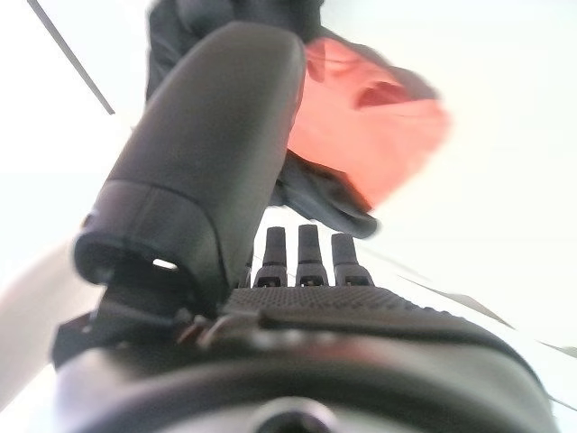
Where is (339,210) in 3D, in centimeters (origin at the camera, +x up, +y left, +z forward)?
(0.7, -10.4, 39.1)

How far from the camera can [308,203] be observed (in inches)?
16.05

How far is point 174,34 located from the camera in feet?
1.170

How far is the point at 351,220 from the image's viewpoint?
1.301ft

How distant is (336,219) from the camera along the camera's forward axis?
39.8 centimetres

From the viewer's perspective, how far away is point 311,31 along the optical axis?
0.289m

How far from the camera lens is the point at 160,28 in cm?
36.7

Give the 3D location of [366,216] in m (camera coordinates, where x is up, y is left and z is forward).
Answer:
(-0.002, -0.145, 0.399)

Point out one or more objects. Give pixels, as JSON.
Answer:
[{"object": "red cloth", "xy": [382, 136]}]

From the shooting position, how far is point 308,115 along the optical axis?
1.111 ft

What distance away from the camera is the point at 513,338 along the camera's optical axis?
0.396 meters
